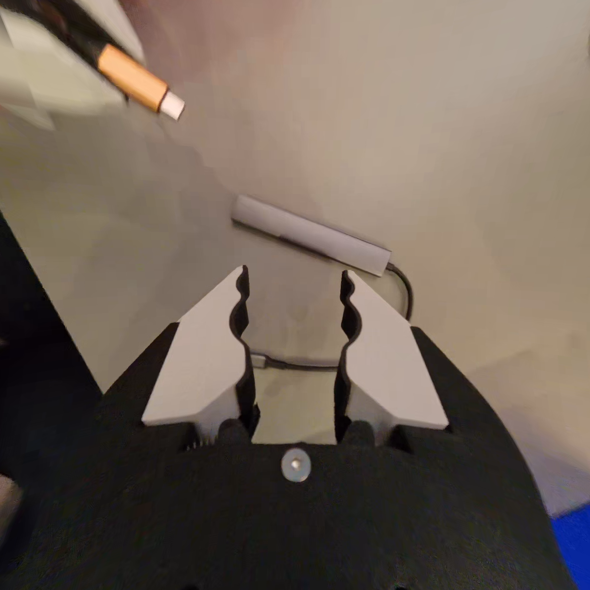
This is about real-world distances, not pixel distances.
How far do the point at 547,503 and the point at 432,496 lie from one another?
0.252 m

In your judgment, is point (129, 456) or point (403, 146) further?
point (403, 146)

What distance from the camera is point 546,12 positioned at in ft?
0.592

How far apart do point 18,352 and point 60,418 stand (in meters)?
0.093

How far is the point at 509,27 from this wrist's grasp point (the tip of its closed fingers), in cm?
24.2

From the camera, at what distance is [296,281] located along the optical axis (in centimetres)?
19.4

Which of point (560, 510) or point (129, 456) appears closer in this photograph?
point (129, 456)

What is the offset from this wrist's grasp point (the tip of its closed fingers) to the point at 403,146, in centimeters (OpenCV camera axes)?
(8.2, -9.7, 3.5)

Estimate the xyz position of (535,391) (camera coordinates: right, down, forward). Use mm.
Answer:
(183, 74, 189)

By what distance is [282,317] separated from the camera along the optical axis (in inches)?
7.69

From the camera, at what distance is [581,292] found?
0.186 m

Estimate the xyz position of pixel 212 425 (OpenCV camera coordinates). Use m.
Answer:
(-0.022, 0.034, 0.065)

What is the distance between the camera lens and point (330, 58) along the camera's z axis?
18.7 cm

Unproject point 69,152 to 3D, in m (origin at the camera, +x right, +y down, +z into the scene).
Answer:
(-0.178, -0.113, 0.196)

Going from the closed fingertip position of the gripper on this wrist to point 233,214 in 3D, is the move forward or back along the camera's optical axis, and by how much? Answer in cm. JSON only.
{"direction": "forward", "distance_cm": 4.0}

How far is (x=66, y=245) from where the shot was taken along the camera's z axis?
19.9 centimetres

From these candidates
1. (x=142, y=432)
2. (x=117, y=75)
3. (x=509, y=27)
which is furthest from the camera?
(x=509, y=27)

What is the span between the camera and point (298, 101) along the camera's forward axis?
189 millimetres

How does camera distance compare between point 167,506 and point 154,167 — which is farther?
point 154,167

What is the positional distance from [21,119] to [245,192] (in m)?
0.187

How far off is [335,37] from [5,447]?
45.5cm

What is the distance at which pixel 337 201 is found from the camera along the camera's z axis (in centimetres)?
19.1

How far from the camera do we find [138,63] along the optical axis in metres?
0.094

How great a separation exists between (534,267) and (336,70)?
0.691 ft

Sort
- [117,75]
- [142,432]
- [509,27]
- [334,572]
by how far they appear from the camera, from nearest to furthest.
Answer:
[334,572] → [142,432] → [117,75] → [509,27]

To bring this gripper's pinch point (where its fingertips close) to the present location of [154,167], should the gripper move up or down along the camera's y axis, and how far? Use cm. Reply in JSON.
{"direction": "up", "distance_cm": 8.5}

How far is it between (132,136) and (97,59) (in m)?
0.128
